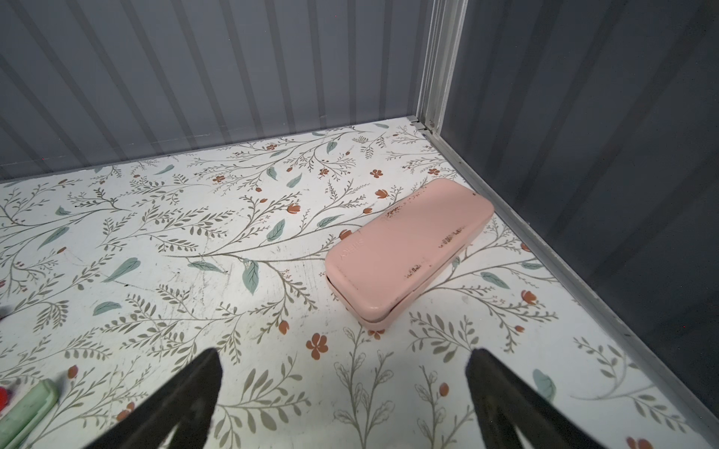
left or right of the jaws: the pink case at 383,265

Right.

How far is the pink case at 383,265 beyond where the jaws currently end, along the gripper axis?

0.100 metres.

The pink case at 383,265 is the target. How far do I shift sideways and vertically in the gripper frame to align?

0.026 metres to the right, then 0.031 metres down.

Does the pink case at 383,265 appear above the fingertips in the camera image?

Yes.

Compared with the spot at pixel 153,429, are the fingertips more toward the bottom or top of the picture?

Top.

